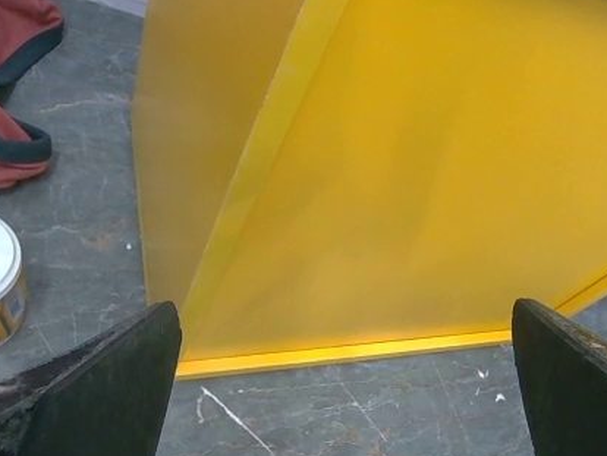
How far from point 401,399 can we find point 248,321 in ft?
0.55

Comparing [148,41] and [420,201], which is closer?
[420,201]

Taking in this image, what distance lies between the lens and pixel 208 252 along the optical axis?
0.26m

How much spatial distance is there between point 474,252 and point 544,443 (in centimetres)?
23.1

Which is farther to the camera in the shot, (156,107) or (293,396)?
(293,396)

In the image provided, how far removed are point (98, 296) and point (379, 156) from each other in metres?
0.27

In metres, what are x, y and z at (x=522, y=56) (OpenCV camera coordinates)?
(0.076, -0.060, 0.194)

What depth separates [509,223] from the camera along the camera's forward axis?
315mm

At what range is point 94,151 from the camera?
0.48 metres

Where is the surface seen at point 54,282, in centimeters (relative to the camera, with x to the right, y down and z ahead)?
(-17.3, 3.8, 41.3)

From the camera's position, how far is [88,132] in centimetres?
49.2

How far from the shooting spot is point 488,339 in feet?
1.63

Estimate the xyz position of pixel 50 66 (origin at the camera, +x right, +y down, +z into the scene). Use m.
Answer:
(-0.218, -0.140, 0.516)

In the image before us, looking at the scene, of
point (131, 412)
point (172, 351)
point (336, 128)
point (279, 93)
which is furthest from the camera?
point (336, 128)

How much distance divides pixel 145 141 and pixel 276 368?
0.629ft

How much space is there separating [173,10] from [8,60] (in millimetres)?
239

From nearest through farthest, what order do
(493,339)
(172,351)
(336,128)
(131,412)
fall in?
1. (131,412)
2. (172,351)
3. (336,128)
4. (493,339)

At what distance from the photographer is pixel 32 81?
50.1 cm

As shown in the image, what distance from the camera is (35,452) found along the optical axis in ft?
0.28

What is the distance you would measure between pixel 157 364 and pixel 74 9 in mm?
523

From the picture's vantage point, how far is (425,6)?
0.17 meters

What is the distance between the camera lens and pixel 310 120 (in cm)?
20.3

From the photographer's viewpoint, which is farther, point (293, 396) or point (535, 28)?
point (293, 396)
